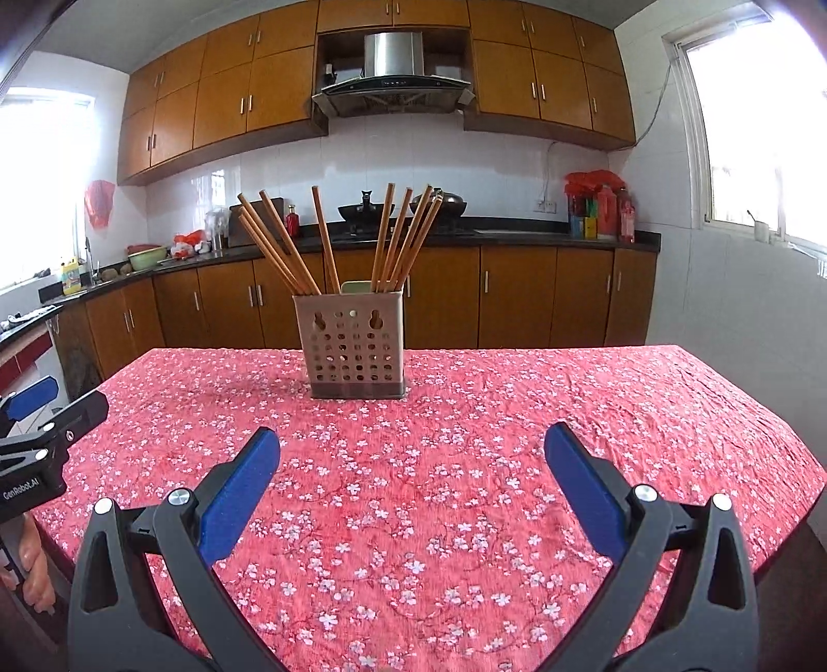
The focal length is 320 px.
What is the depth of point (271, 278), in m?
1.49
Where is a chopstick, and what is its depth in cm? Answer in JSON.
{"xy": [377, 274], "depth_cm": 35.2}
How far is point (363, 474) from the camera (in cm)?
28.3
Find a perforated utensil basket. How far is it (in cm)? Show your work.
Location: (351, 334)
Edge pixels: (302, 348), (402, 345)
Size in pixels = √((402 - 302)² + (348 - 345)²) = 100 px
Real size ≈ 12.9 cm
Distance = focal length × real size / size in pixels = 320 × 12.9 / 100 = 41.3 cm
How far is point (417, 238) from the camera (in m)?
0.33
